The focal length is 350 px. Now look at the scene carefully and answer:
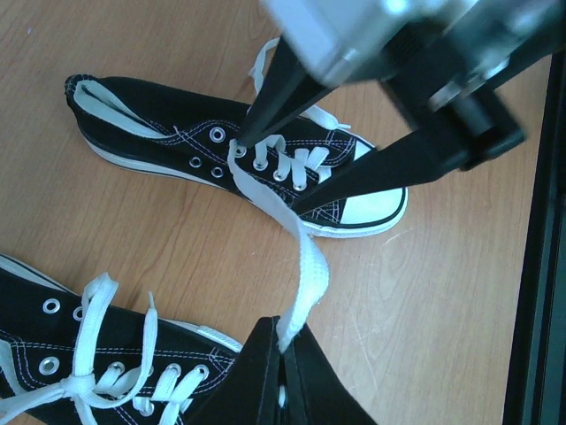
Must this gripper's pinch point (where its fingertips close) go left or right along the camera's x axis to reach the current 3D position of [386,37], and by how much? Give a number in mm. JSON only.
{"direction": "right", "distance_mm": 22}

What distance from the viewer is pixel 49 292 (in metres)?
0.212

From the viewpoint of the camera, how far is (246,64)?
0.996ft

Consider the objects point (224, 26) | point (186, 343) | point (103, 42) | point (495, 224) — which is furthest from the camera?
point (495, 224)

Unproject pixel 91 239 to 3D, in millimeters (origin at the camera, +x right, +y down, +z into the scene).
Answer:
(-137, 18, 251)

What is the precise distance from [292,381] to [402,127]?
0.306m

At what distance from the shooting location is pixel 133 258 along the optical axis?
25.5 cm

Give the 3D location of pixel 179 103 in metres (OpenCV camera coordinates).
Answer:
(-0.072, -0.081, 0.250)

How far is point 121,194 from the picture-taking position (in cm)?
26.1

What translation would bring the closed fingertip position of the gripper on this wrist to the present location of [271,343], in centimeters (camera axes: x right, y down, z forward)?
(-0.3, -0.5, -1.7)

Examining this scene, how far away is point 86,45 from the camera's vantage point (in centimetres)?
27.5

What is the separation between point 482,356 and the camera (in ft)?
0.995

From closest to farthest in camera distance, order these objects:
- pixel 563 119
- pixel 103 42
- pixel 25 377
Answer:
pixel 25 377
pixel 103 42
pixel 563 119

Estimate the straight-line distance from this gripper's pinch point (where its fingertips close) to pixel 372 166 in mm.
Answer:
79

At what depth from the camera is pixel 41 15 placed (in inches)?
10.67

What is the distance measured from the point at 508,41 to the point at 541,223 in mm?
311

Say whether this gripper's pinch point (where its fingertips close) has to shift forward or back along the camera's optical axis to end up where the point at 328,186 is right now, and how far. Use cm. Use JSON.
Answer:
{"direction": "forward", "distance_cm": 6.0}

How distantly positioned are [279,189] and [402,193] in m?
0.098

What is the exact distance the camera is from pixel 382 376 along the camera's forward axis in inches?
11.02

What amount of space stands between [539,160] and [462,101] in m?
0.320

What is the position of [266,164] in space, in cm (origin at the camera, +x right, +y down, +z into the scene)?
(-0.9, -3.4, 23.3)

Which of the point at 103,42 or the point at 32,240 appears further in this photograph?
the point at 103,42

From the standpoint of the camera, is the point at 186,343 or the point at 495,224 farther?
the point at 495,224

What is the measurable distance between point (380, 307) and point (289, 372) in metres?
0.240

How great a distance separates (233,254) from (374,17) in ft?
0.725

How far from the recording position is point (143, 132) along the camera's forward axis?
0.224 meters

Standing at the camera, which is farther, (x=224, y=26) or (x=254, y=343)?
(x=224, y=26)
